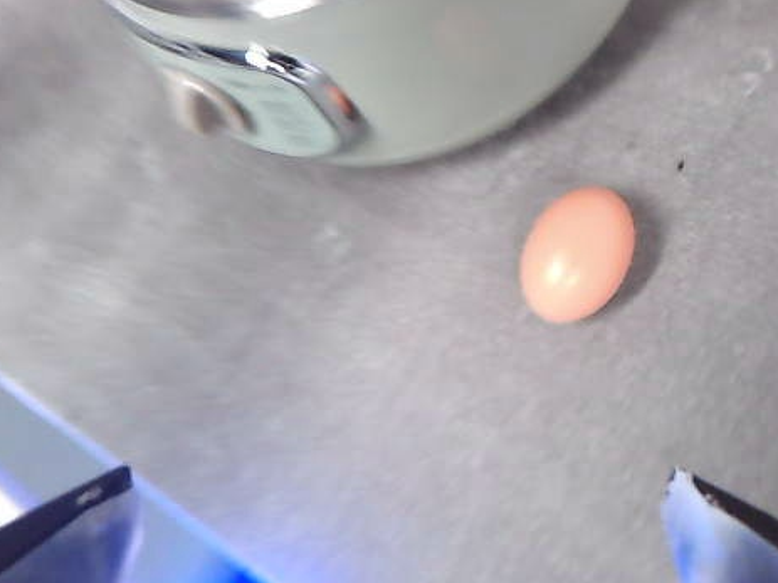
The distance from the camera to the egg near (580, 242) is 30.2 cm.
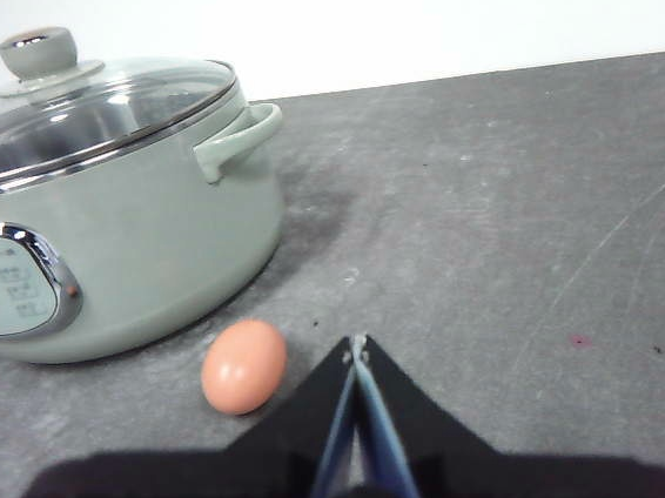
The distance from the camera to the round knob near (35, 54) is 33.2 cm.
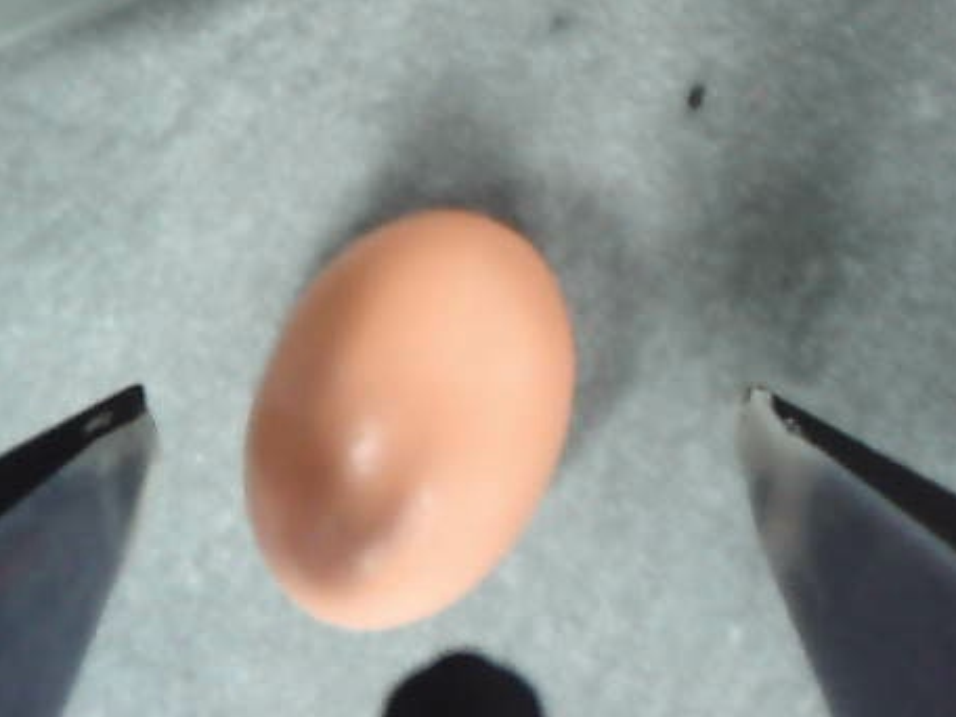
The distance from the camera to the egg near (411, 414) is 12.1 cm.
